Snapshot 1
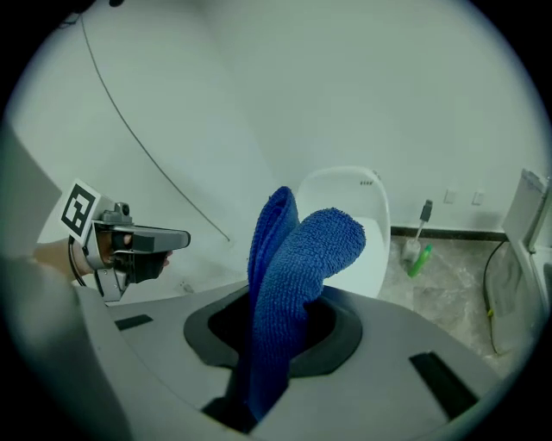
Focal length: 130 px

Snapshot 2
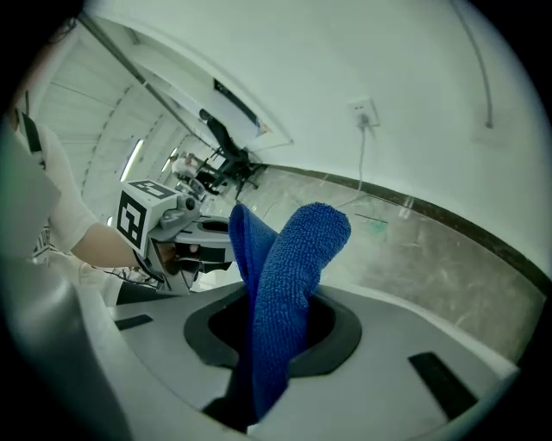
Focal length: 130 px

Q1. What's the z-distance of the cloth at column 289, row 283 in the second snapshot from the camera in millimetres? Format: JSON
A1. {"answer_mm": 62}

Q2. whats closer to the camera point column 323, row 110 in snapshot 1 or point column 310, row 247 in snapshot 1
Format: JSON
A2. {"answer": "point column 310, row 247 in snapshot 1"}

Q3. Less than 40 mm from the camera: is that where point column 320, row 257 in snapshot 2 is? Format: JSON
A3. {"answer": false}

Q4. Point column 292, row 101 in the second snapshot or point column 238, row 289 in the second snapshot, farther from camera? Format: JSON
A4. {"answer": "point column 292, row 101 in the second snapshot"}

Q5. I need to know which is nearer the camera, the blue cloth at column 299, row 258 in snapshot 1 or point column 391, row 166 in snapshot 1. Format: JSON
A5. {"answer": "blue cloth at column 299, row 258 in snapshot 1"}

